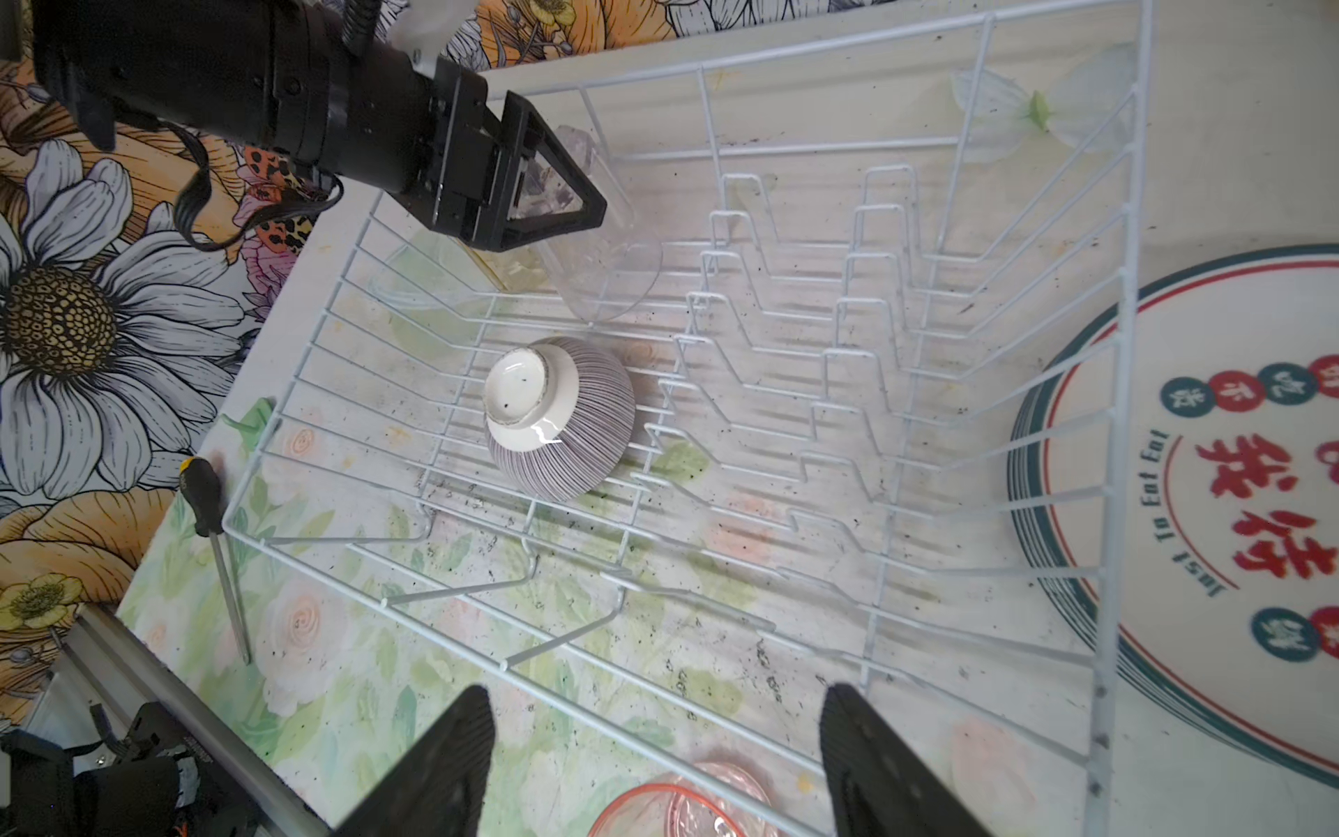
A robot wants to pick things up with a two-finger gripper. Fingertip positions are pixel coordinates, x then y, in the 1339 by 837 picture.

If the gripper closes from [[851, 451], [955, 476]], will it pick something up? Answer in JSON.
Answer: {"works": false, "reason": "off_balance"}

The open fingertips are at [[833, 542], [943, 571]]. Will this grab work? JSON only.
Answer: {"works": true}

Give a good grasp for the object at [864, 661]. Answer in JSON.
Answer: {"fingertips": [[835, 557], [937, 581]]}

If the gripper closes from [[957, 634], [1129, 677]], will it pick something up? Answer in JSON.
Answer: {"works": true}

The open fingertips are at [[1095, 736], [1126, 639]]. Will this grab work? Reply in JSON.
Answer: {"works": false, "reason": "misses"}

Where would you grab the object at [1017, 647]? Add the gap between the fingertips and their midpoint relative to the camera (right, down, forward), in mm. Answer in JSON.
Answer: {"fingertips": [[1006, 693], [1032, 601]], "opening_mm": 44, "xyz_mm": [178, 93, 229]}

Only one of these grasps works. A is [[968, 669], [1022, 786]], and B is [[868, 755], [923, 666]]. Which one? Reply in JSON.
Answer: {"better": "A", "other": "blocked"}

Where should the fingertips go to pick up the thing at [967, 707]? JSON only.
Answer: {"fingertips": [[976, 771], [1013, 668]]}

